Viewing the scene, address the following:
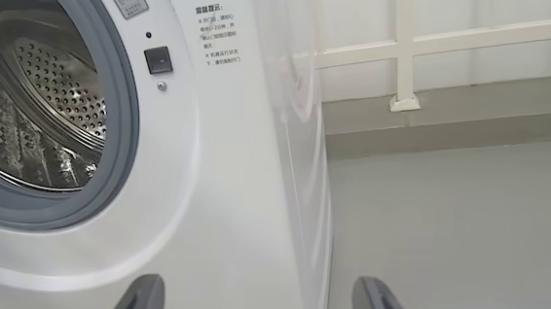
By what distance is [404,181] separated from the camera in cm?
112.7

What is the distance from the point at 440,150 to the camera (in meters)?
1.250

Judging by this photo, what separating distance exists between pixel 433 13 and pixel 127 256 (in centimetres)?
103.5

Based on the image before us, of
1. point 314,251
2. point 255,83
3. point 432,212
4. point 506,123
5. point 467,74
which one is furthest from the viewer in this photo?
point 467,74

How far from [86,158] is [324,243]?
44.9 cm

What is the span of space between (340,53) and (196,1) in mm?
956

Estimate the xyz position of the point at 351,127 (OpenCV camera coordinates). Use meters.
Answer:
(0.190, -0.064, 1.281)

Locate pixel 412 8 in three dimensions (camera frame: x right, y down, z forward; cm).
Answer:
(32.1, -34.1, 125.8)

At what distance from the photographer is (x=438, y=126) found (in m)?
1.224

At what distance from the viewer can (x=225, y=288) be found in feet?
1.689

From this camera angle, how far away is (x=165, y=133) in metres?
0.469

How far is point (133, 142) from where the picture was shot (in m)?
0.482

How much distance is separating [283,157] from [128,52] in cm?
16.8

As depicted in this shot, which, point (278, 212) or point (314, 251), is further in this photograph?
point (314, 251)

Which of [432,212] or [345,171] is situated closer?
[432,212]

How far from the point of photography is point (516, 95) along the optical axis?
129.2 centimetres

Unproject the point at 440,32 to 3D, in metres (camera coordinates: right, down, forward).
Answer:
(0.404, -0.295, 1.300)

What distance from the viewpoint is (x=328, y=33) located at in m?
1.331

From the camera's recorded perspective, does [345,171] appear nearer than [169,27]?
No

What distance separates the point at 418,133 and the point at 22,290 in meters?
0.970

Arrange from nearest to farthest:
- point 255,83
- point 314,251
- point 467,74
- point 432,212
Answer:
point 255,83
point 314,251
point 432,212
point 467,74

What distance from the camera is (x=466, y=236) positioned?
2.944ft

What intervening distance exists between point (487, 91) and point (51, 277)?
3.887ft
